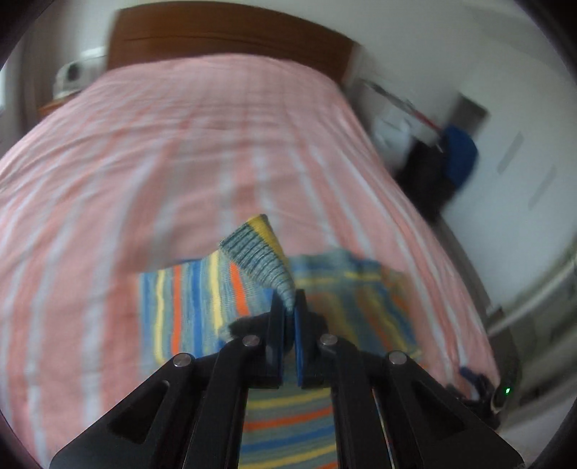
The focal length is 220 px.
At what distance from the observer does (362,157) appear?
773mm

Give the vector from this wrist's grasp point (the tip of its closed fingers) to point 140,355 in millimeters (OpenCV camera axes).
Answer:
(-163, 95, 53)

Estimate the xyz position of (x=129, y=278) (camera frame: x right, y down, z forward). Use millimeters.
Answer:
(-203, 51, 234)

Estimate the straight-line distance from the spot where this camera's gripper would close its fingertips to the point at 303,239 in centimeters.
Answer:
26.6

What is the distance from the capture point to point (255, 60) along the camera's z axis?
979 mm

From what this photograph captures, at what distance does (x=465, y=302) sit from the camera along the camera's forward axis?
0.448m

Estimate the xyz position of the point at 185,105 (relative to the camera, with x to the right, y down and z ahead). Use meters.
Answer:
(-0.372, -0.493, 0.654)

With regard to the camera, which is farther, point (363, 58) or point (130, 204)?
point (363, 58)

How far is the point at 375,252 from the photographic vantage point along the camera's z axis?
43.9 cm

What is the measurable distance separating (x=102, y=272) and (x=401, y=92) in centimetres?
223.3

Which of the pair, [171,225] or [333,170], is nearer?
[171,225]

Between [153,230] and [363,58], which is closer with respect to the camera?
[153,230]

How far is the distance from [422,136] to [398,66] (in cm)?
66.2

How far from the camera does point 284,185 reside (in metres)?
0.477

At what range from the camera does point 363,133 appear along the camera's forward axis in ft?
3.516

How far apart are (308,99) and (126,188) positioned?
1068 millimetres

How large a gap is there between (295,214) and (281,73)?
3.502ft

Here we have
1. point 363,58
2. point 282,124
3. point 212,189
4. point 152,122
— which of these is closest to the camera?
point 212,189

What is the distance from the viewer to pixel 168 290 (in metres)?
0.247

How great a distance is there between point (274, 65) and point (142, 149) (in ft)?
3.372

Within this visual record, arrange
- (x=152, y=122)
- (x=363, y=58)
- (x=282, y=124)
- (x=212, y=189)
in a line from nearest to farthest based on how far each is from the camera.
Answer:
(x=212, y=189) < (x=152, y=122) < (x=282, y=124) < (x=363, y=58)

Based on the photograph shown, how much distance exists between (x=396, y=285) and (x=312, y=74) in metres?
1.319

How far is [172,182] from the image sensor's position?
374 millimetres

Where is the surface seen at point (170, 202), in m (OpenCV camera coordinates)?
(-0.199, -0.063, 0.341)

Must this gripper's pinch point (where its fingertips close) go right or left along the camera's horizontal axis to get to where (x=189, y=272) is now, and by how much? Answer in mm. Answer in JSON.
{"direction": "left", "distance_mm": 128}

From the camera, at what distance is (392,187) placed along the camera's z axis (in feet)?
2.202

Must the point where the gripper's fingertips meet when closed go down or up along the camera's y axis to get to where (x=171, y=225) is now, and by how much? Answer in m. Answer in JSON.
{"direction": "up", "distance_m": 0.055}
